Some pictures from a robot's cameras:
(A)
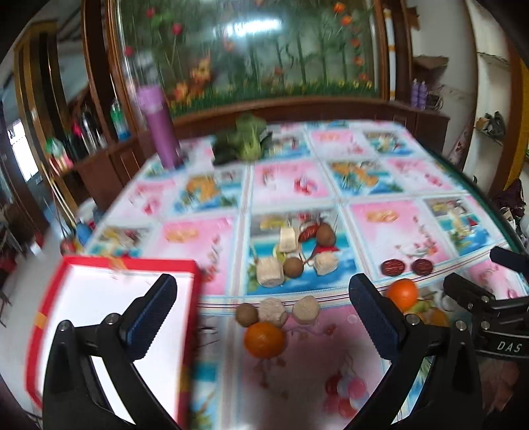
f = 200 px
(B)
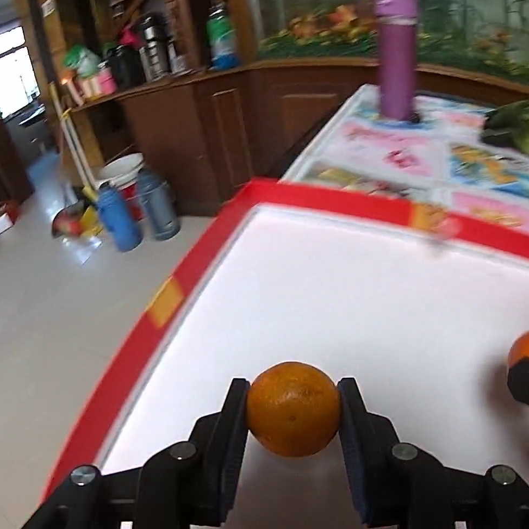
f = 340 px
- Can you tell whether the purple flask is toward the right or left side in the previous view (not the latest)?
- Left
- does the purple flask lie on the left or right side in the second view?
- Right
